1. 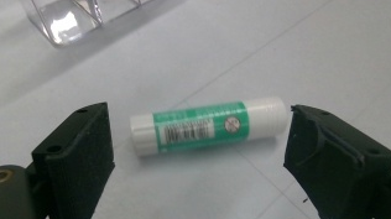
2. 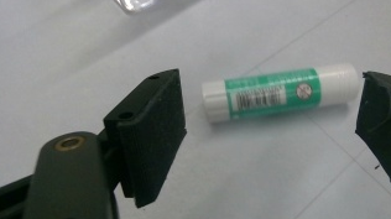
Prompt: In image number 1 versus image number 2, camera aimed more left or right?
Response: right

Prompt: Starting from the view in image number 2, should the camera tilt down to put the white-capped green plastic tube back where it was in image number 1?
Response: no

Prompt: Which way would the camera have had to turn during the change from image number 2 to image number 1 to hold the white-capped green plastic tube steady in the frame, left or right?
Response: left

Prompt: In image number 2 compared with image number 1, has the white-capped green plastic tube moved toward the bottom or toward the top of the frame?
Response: toward the top

